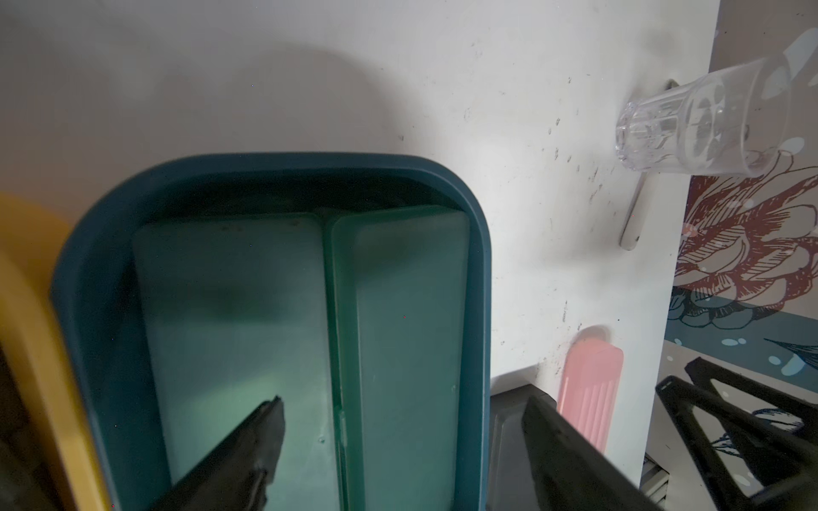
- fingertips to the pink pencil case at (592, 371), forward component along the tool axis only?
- The pink pencil case at (592, 371) is 15.3 cm ahead.
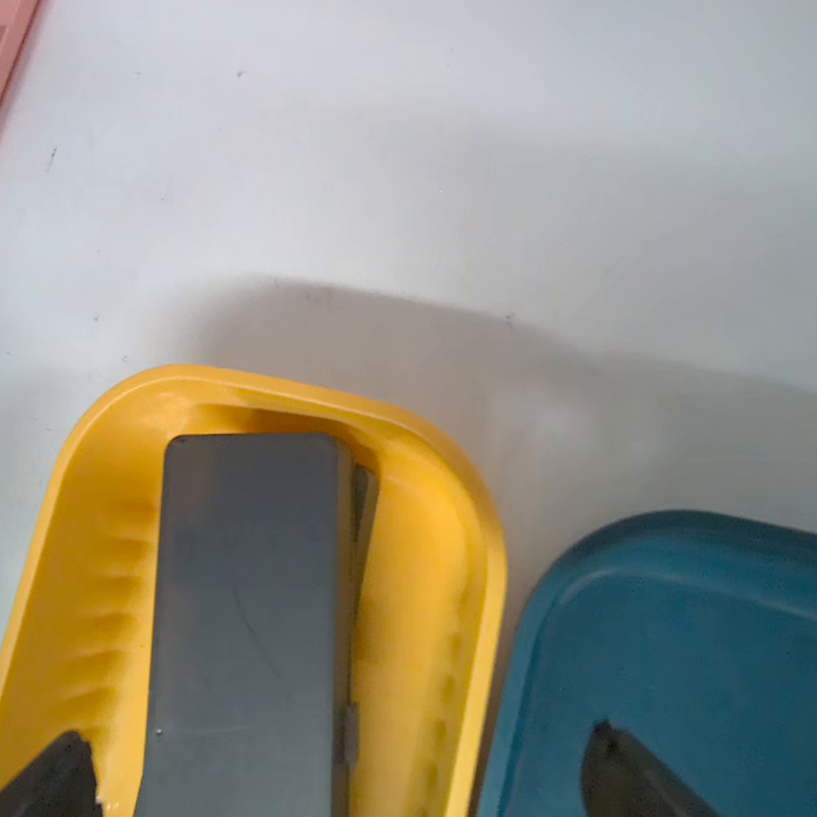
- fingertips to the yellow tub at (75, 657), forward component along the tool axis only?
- The yellow tub at (75, 657) is 10.1 cm ahead.
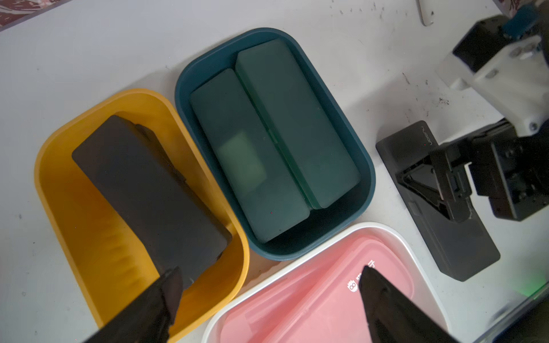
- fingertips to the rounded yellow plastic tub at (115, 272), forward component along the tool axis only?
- The rounded yellow plastic tub at (115, 272) is 8.5 cm ahead.
